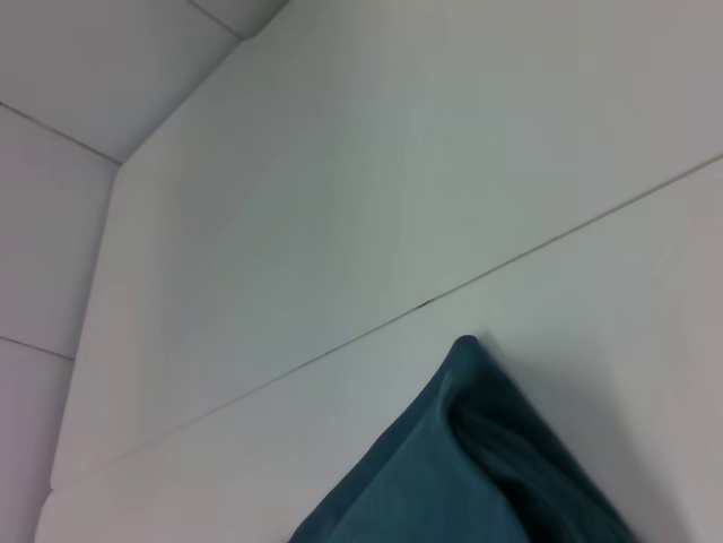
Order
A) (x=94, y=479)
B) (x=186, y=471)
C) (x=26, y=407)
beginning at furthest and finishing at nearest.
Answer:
(x=26, y=407)
(x=94, y=479)
(x=186, y=471)

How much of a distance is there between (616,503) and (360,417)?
0.219 meters

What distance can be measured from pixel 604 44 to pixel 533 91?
5.9cm

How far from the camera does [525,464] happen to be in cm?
40.8

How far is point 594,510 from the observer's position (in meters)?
0.368

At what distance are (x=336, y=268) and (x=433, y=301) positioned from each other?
138 mm

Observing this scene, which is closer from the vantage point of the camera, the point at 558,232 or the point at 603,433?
the point at 603,433

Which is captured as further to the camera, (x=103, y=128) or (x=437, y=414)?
(x=103, y=128)

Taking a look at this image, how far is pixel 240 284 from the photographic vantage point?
763mm

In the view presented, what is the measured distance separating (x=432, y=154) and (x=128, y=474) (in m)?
0.512

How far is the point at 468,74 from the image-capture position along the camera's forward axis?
1.958 ft

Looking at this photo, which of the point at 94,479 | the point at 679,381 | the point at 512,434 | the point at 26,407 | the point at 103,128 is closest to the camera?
the point at 679,381

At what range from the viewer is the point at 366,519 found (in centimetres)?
49.1

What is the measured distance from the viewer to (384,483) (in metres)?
0.487

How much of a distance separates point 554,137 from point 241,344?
0.384m

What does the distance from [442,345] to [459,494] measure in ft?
0.358

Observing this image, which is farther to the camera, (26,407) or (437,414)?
(26,407)

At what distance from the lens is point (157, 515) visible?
71.4 centimetres

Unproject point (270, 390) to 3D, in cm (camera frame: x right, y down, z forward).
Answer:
(-9.1, 10.9, 64.0)

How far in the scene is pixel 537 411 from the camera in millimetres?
419

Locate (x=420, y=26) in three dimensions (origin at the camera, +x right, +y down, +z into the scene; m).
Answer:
(0.052, -0.246, 0.683)

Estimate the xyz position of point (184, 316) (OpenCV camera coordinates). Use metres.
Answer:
(-0.224, 0.051, 0.838)

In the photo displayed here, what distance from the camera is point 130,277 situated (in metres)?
1.021
